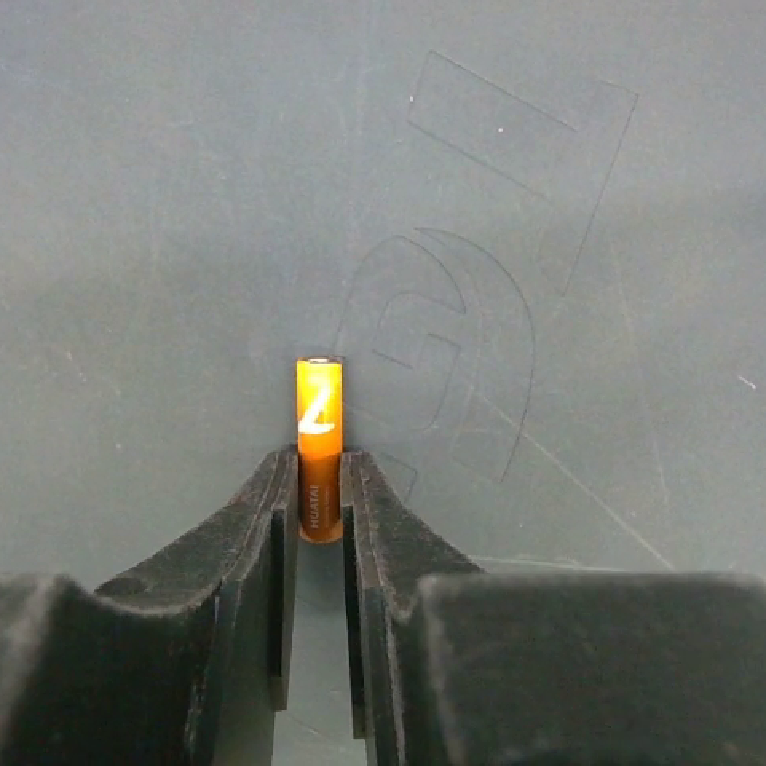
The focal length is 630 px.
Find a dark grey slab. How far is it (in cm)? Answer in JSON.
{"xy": [560, 224], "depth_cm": 14.4}
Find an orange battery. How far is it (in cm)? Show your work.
Position in the image: (319, 375)
Edges: (319, 358), (319, 541)
Size in the image = 541 - 358 = 183 px
Actual size ≈ 4.3 cm
Depth = focal length × actual size / size in the image = 630 × 4.3 / 183 = 14.8 cm
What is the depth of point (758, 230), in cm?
14.2
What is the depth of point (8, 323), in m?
0.150
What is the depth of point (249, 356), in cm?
15.0
